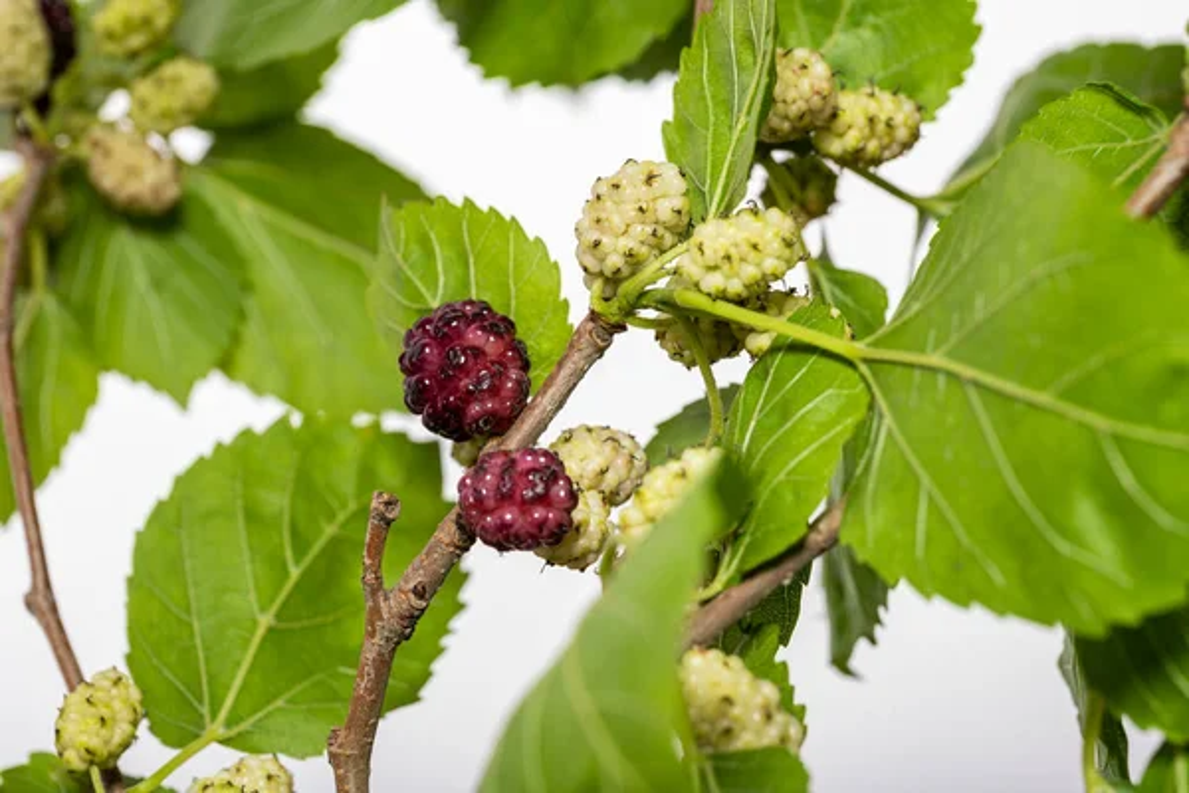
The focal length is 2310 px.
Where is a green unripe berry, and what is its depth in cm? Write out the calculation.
Pixel: (98, 722)
Edge pixels: (68, 770), (125, 677)
Apparent size = √((125 - 68)² + (770 - 677)²) = 109 px
Actual size ≈ 1.3 cm
Depth = focal length × actual size / apparent size = 2310 × 1.3 / 109 = 27.6 cm
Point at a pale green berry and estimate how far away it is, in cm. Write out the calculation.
Pixel: (742, 254)
Edge pixels: (678, 274), (799, 232)
Apparent size = √((799 - 678)² + (274 - 232)²) = 128 px
Actual size ≈ 1.4 cm
Depth = focal length × actual size / apparent size = 2310 × 1.4 / 128 = 25.3 cm
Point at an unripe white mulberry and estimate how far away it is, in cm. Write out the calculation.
Pixel: (734, 704)
Edge pixels: (680, 667), (797, 750)
Apparent size = √((797 - 680)² + (750 - 667)²) = 143 px
Actual size ≈ 1.4 cm
Depth = focal length × actual size / apparent size = 2310 × 1.4 / 143 = 22.6 cm
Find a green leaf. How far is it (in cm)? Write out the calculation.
Pixel: (276, 585)
Edge pixels: (169, 744), (379, 431)
Apparent size = √((379 - 169)² + (744 - 431)²) = 377 px
Actual size ≈ 5.0 cm
Depth = focal length × actual size / apparent size = 2310 × 5.0 / 377 = 30.6 cm
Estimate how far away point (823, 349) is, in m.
0.246
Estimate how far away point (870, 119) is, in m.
0.283
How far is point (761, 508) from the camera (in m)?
0.242
